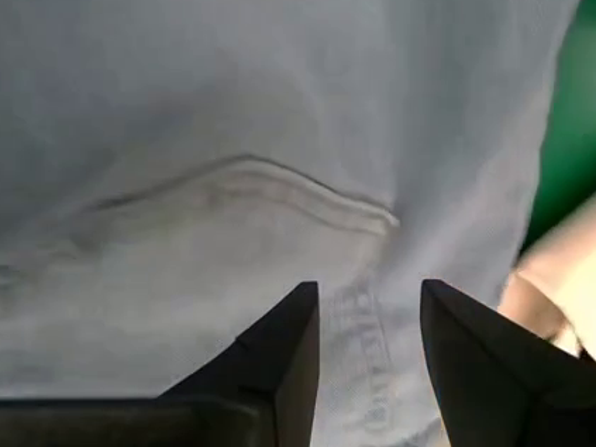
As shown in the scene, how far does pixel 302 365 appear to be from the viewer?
0.244 feet

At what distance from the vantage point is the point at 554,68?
0.177 metres

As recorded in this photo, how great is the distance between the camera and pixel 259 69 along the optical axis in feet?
0.427

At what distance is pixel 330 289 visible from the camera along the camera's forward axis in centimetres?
17.5

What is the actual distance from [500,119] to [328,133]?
0.253 ft

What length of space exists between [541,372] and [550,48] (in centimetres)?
15.4

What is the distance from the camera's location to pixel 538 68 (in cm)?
17.4

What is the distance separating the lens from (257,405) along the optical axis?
55 mm

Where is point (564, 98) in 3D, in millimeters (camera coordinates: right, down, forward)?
(113, -53, 187)

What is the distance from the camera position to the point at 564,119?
19.4 centimetres

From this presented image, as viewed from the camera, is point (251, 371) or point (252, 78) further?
point (252, 78)

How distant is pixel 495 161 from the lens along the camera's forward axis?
18.6 centimetres

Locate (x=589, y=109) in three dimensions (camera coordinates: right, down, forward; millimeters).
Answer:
(131, -51, 197)

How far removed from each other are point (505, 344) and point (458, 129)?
11.7cm

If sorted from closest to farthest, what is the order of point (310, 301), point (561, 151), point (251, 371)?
point (251, 371)
point (310, 301)
point (561, 151)

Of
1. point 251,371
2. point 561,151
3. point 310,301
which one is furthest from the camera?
point 561,151

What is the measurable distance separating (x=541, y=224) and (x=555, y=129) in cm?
5.1

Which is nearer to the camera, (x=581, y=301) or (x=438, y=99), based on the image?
(x=438, y=99)

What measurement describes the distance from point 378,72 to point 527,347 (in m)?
0.104

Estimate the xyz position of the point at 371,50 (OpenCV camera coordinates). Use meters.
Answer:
(0.023, -0.054, 0.143)

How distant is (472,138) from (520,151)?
0.099ft

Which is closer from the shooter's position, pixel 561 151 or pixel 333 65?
pixel 333 65

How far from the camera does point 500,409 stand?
0.067 meters
